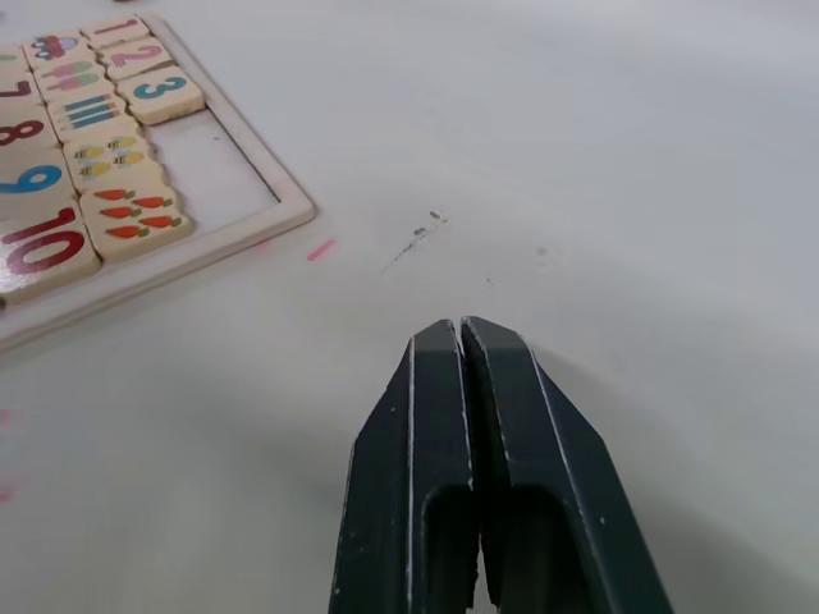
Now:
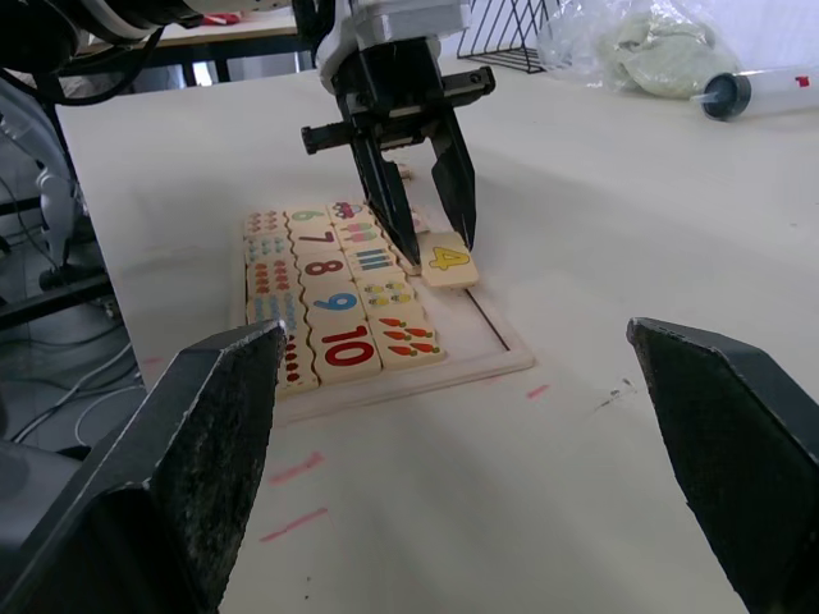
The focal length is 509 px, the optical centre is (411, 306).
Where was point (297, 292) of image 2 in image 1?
out of view
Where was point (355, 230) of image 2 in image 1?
[65, 74]
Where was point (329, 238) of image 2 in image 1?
[24, 90]
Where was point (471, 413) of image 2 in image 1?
[229, 300]
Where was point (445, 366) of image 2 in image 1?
[193, 241]
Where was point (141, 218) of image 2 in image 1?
out of view
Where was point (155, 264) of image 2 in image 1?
out of view
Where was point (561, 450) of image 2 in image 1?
[351, 323]
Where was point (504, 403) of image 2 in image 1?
[276, 275]
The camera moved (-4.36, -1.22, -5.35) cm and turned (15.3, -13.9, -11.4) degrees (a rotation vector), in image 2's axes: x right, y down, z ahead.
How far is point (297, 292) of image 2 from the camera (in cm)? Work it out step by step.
Match in image 1: out of view, so can't triangulate
Estimated depth: about 28.0 cm
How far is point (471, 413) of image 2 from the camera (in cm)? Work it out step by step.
Match in image 1: (229, 300)
Lens distortion: small
Corrected for the turn = (229, 300) rotated by (-15.3, 13.9, 11.4) degrees = (348, 412)
Parallax in x = 348 - 471 = -123 px
Pixels from centre = 348 - 411 = -63 px
Depth = (focal length * move right - pixels from centre * move ahead) / parallax = (509 * (-4.36) - (-63) * (-5.35)) / (-123) = (-2219.24 - 337.05) / (-123) = -2556.29 / (-123) = 20.8 cm
